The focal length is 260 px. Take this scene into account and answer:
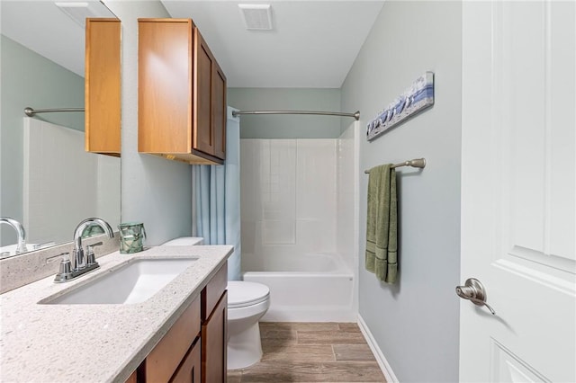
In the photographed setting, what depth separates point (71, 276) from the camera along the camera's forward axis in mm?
892

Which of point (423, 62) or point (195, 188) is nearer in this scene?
point (423, 62)

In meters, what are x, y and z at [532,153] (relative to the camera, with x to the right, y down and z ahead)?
(0.46, -0.07, 0.49)

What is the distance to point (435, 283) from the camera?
43.3 inches

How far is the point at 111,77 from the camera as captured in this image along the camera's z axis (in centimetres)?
126

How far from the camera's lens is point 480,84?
0.61 m

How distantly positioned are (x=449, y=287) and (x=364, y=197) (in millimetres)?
1210

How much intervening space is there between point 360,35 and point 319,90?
1.09 meters

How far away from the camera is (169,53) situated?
1.48 metres

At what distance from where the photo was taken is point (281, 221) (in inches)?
121

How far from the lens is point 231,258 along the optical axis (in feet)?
7.36

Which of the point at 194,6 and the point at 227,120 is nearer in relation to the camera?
the point at 194,6

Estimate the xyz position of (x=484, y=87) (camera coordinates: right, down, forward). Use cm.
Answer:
(46, -24, 60)

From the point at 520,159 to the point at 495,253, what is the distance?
0.71 ft

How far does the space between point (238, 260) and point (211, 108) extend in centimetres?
129

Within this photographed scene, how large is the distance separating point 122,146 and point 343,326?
212 centimetres

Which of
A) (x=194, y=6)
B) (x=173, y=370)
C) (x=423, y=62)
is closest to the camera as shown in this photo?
(x=173, y=370)

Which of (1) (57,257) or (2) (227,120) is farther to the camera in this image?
(2) (227,120)

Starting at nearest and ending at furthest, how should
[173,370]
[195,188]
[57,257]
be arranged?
1. [173,370]
2. [57,257]
3. [195,188]

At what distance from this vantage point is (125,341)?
545 mm

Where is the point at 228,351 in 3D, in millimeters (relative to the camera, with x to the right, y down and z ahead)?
(-406, 1091, 1750)

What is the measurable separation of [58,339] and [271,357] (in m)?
1.57

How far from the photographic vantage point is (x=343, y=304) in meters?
2.28
